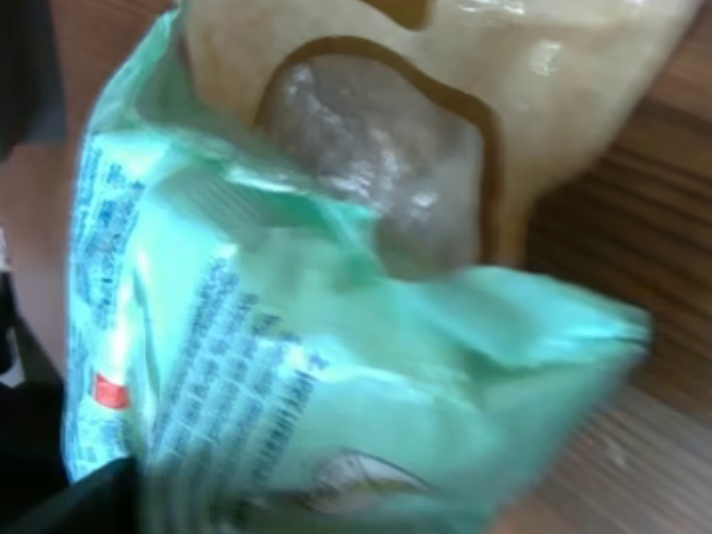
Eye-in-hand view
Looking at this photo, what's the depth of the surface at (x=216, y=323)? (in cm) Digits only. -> 8.1
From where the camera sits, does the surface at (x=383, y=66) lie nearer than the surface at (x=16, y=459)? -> no
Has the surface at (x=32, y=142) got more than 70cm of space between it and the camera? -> no
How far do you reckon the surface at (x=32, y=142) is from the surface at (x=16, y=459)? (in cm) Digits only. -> 40.0
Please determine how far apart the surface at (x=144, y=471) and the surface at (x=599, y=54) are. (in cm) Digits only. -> 10.7
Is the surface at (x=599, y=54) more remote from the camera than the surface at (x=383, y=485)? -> yes
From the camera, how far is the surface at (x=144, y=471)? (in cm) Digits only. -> 9.3
